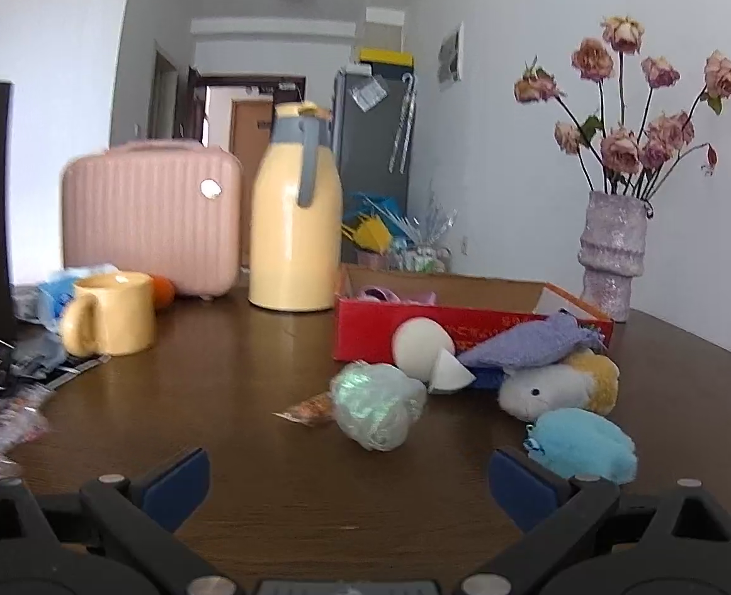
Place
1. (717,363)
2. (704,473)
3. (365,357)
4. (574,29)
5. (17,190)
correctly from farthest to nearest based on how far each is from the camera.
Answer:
(17,190) > (574,29) > (717,363) > (365,357) > (704,473)

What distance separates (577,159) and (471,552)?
133.6cm

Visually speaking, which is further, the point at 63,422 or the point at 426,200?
the point at 426,200

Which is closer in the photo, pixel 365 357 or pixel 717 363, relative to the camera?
pixel 365 357

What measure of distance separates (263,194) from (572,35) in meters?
1.205

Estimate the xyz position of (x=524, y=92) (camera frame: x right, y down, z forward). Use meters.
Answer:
(0.245, -0.318, 0.651)

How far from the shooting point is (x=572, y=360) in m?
0.408

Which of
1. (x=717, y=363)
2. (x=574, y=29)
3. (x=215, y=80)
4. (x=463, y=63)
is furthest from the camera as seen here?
(x=215, y=80)

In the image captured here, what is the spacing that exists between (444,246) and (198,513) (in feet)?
7.793

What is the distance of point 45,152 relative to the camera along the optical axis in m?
2.419

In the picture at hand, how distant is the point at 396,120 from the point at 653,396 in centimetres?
308.9

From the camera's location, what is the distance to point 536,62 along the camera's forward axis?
1.494m

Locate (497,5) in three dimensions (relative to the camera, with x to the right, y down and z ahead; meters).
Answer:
(0.595, -1.322, 1.772)

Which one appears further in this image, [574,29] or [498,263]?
[498,263]

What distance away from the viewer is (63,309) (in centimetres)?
49.9

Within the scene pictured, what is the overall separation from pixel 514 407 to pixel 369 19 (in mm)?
4102

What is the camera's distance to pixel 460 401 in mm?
430

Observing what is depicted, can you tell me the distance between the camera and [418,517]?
26.3 centimetres

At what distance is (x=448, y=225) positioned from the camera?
2.490 metres

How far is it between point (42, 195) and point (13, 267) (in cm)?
54.5

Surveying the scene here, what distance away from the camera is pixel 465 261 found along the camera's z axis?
221.8 centimetres

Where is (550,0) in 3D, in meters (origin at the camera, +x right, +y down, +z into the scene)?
(0.655, -1.062, 1.332)

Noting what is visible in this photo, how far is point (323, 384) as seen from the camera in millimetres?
447
